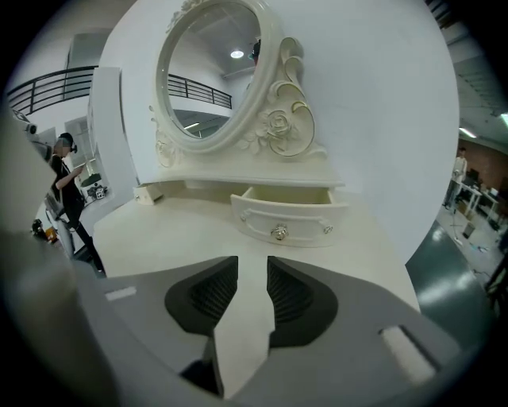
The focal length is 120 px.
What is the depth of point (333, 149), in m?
0.252
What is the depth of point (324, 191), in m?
0.196
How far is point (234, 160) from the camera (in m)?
0.349
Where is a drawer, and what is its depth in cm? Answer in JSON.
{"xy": [281, 215], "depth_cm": 15.6}
